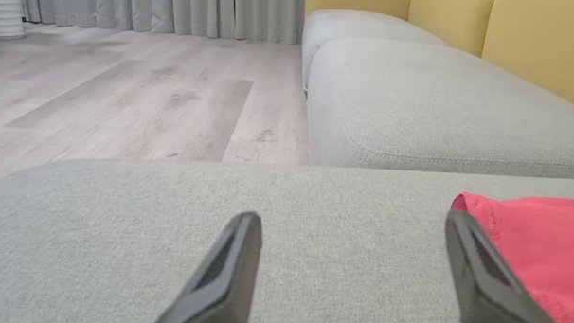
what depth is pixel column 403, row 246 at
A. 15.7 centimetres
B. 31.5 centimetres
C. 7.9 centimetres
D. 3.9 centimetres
B. 31.5 centimetres
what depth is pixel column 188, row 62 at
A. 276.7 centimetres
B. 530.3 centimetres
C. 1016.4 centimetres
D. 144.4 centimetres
A. 276.7 centimetres
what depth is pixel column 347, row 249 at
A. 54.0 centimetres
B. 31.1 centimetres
B. 31.1 centimetres
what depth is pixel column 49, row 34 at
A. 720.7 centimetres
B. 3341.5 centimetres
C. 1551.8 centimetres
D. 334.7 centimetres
D. 334.7 centimetres
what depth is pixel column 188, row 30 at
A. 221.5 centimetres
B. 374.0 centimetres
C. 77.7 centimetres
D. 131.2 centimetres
B. 374.0 centimetres
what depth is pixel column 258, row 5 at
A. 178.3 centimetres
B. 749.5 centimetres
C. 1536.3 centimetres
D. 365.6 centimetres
D. 365.6 centimetres
